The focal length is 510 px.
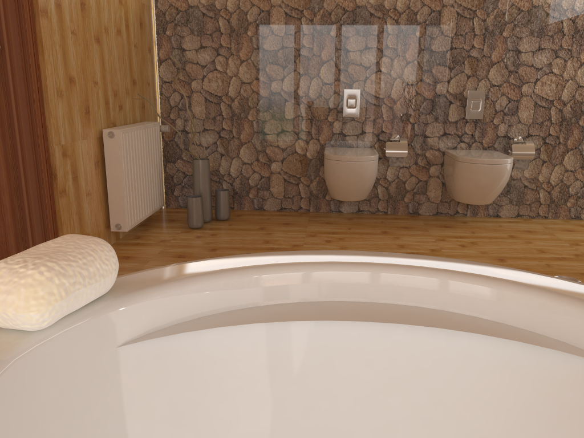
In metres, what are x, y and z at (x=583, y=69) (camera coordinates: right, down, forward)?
(2.02, -1.04, 3.52)

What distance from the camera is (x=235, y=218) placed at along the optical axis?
373 cm

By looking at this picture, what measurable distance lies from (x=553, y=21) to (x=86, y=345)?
382cm

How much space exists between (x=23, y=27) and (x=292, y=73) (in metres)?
1.89

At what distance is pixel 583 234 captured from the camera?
3428 millimetres

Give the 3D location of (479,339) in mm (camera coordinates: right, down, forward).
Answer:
(257, 165, 693)

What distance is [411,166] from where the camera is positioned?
3774 mm

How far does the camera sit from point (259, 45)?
365 cm

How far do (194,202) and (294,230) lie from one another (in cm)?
70

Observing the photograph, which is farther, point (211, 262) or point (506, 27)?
point (506, 27)

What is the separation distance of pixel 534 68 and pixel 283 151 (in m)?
1.86

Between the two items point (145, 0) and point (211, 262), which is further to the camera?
point (145, 0)

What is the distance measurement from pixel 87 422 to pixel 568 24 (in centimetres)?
390

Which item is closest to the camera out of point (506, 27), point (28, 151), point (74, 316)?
point (74, 316)

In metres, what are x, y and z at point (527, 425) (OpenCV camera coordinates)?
(0.31, 0.27, 0.66)

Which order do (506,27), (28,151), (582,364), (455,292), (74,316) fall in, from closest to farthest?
(74,316), (582,364), (455,292), (28,151), (506,27)

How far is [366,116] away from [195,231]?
4.89 ft

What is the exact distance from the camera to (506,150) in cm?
369

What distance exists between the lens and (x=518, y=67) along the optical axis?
355cm

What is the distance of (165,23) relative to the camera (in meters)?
3.66

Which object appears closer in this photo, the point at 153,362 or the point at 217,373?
the point at 153,362

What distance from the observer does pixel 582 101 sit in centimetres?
357

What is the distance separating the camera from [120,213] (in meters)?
2.98
